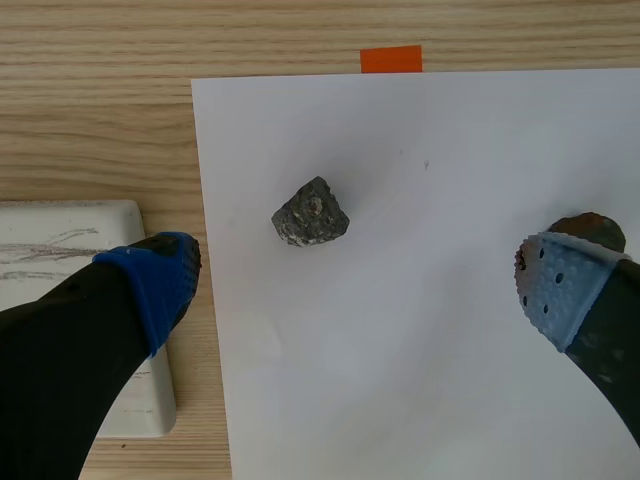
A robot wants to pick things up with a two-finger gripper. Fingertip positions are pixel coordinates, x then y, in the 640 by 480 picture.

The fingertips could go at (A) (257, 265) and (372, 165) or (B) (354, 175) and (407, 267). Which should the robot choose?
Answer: A

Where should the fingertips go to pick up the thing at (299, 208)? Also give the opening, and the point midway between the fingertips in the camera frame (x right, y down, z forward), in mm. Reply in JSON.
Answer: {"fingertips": [[247, 196], [376, 237]], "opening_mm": 49, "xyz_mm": [-4, -11, 142]}

